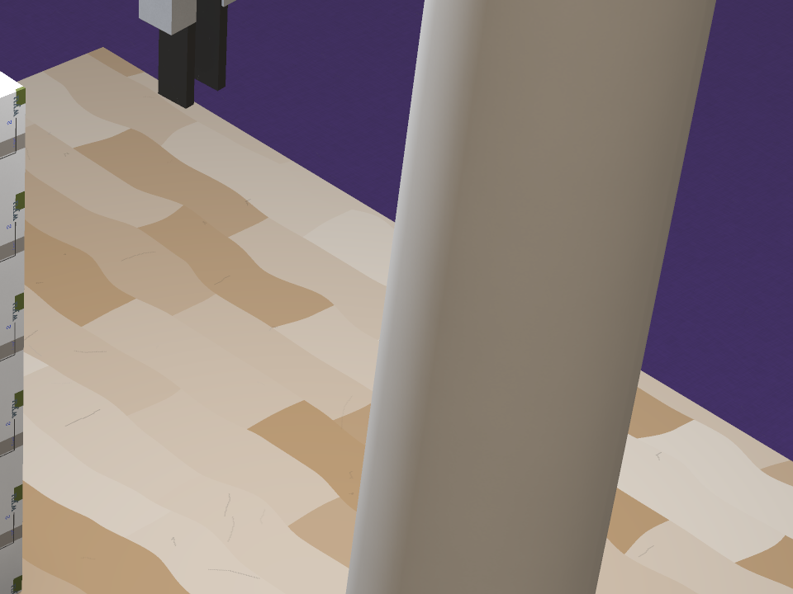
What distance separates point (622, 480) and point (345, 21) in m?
2.343

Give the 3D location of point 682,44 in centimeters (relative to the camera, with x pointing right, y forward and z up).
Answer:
(7.1, 90.0, 6.3)

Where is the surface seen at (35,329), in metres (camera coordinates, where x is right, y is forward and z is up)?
(-0.197, 1.977, -0.018)

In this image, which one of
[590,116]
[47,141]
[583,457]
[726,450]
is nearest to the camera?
[590,116]

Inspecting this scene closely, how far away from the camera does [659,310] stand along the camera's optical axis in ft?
12.234

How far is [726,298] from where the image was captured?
3.756m

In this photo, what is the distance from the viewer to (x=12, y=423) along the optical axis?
1724mm

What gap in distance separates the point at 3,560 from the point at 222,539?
123 millimetres

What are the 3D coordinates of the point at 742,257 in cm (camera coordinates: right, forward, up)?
(36.5, 382.3, 4.1)

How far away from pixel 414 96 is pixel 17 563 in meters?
0.870

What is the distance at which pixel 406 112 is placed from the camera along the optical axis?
13.220 ft

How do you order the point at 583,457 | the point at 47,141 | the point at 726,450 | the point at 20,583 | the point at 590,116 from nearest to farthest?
the point at 590,116 → the point at 583,457 → the point at 20,583 → the point at 726,450 → the point at 47,141

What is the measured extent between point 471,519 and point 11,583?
0.807 meters

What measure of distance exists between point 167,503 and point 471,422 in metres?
0.890

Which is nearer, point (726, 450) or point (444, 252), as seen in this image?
point (444, 252)

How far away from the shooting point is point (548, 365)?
0.960 meters

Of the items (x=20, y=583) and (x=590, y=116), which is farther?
(x=20, y=583)

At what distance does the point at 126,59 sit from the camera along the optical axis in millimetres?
4088

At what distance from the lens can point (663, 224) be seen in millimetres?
954

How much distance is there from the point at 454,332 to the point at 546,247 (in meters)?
0.044

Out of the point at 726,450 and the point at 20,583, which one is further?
the point at 726,450

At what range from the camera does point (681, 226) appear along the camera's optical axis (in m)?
3.867

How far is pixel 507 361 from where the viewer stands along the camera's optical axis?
96.0 centimetres
